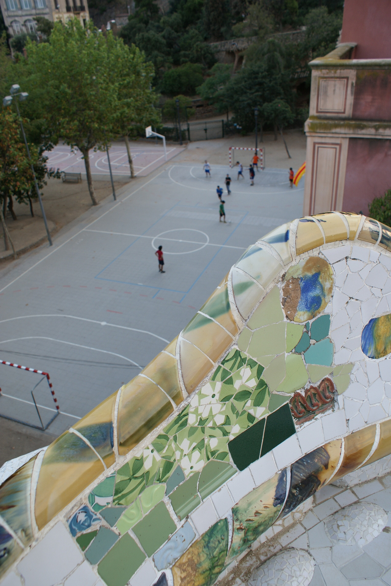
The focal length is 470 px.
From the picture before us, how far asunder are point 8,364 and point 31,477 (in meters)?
9.38

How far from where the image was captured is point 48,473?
3.68 meters

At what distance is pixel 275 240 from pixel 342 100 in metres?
9.42

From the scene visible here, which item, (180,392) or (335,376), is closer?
(180,392)

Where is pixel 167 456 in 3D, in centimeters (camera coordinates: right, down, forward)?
(-24, 141, 404)

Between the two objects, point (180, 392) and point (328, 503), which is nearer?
point (180, 392)

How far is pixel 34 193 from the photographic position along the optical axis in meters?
23.6

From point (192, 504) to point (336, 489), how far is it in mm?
3032

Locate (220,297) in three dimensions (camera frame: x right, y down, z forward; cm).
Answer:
(22, 4, 428)

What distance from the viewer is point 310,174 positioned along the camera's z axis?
527 inches

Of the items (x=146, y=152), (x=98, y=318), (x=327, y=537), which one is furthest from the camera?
(x=146, y=152)

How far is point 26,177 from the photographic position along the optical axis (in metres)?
20.1

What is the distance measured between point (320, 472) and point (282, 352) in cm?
154

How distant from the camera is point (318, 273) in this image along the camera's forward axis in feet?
14.1

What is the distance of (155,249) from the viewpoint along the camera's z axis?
67.7ft

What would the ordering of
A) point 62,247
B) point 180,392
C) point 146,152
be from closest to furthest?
point 180,392 → point 62,247 → point 146,152

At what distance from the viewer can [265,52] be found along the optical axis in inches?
1476

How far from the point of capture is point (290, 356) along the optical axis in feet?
14.6

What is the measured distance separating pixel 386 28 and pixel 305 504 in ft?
41.3

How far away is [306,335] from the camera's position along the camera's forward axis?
448 centimetres

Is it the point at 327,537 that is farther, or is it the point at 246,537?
the point at 327,537

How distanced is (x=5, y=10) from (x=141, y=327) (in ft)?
212

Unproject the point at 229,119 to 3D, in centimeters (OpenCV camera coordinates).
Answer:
(321, -1637, 4406)
